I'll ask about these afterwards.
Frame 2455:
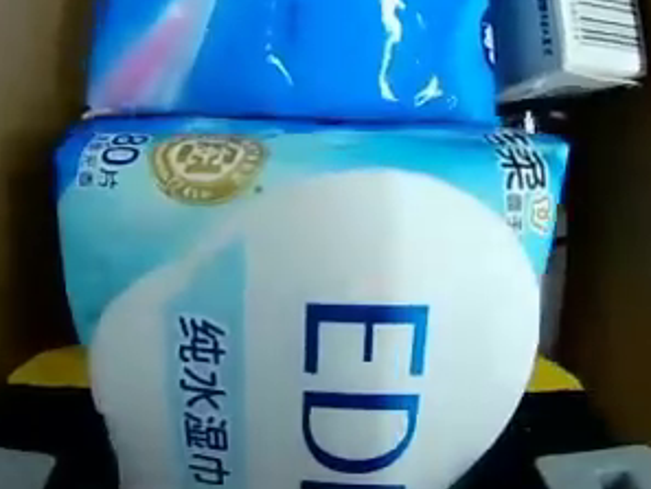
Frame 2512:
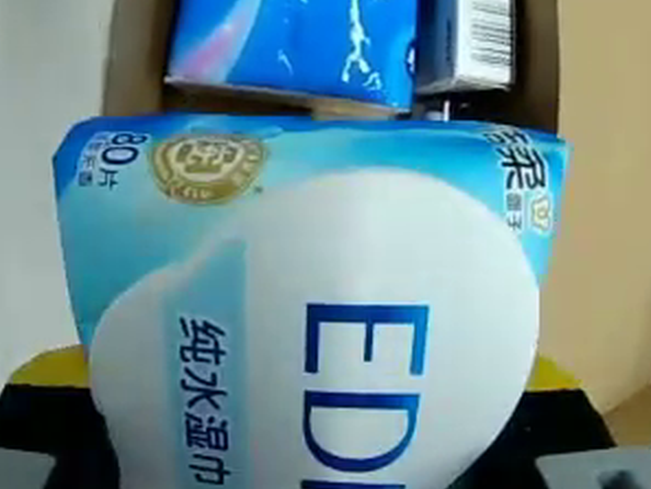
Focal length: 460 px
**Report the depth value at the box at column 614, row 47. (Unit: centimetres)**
15.5

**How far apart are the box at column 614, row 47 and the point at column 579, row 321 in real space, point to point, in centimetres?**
11.6

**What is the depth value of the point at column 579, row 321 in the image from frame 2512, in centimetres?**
17.7

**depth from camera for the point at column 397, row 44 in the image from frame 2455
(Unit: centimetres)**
9.3

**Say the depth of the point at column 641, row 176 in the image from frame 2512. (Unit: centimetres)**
17.7

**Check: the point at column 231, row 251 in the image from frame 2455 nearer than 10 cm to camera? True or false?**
True

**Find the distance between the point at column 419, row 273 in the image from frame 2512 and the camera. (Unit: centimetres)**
6.6

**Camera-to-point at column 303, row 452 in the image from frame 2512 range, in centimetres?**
7.1

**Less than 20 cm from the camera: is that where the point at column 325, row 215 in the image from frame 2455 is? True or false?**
True

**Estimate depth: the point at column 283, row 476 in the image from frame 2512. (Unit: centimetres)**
7.2

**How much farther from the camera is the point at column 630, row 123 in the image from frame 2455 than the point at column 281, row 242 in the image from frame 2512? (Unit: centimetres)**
3.7

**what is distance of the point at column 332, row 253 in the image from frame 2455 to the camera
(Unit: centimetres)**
6.6

